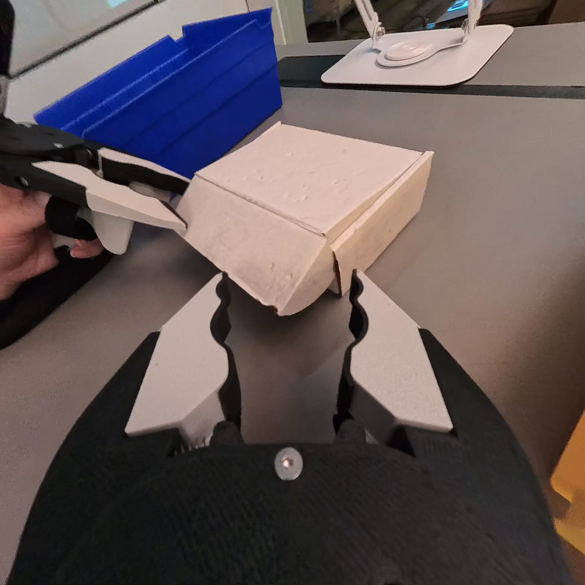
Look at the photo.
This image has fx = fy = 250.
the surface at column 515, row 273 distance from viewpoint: 6.4 inches
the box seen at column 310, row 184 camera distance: 6.6 inches
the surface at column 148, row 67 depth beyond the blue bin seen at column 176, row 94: 5.0 inches
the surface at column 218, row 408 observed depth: 2.7 inches
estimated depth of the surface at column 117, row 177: 8.8 inches
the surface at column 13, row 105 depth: 70.6 inches
